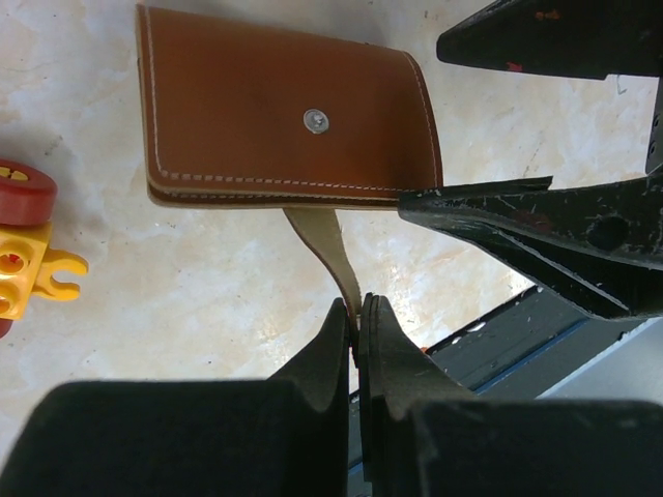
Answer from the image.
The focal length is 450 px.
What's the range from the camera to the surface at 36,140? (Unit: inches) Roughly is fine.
It's about 7in away.
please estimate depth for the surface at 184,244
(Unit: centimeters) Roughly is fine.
The surface at 184,244 sits about 20cm away.
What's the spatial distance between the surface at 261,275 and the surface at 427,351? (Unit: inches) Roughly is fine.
Estimated: 5in.
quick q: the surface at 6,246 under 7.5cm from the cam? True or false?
false
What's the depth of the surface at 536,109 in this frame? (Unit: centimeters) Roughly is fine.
Maybe 25cm.
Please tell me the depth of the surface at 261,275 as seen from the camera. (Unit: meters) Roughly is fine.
0.23m from the camera.
